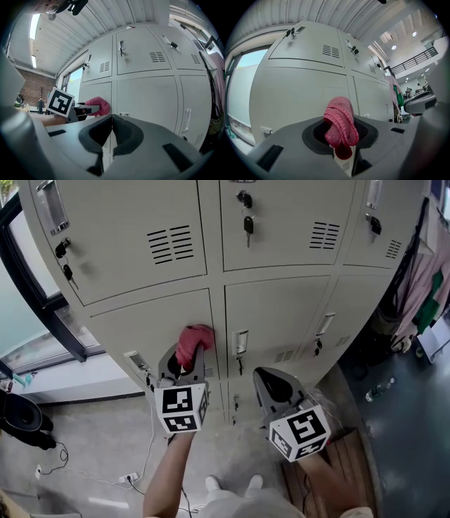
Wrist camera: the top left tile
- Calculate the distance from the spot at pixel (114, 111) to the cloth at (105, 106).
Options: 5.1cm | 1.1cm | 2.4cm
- 5.1cm
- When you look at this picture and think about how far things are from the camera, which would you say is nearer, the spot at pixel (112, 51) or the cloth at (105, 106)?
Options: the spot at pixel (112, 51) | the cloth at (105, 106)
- the cloth at (105, 106)
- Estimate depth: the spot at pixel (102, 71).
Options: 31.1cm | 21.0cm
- 31.1cm
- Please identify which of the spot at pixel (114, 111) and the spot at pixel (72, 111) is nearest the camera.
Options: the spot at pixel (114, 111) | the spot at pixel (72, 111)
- the spot at pixel (72, 111)
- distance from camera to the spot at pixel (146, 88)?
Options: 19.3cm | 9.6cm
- 19.3cm
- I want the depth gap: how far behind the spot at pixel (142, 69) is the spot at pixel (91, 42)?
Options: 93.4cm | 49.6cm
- 93.4cm
